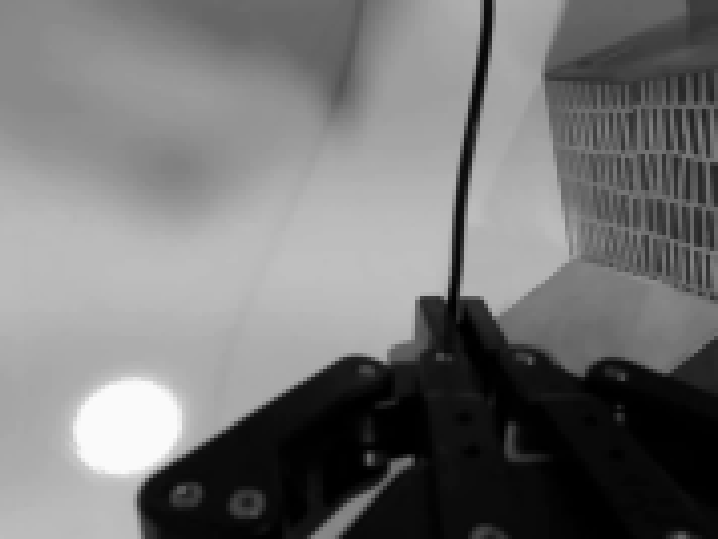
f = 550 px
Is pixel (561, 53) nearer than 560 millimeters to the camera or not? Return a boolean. true
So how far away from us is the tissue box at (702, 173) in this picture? 234 millimeters
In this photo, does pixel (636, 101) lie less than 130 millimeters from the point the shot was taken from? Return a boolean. false
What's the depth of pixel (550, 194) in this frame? 319 millimeters
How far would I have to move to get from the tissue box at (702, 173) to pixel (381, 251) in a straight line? 147 millimeters
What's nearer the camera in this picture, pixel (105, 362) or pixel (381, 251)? pixel (105, 362)
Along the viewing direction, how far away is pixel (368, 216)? 276 millimeters
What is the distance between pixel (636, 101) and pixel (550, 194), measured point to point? 80 millimeters
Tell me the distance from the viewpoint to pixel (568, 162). 306 millimeters
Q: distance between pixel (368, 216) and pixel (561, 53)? 138 millimeters
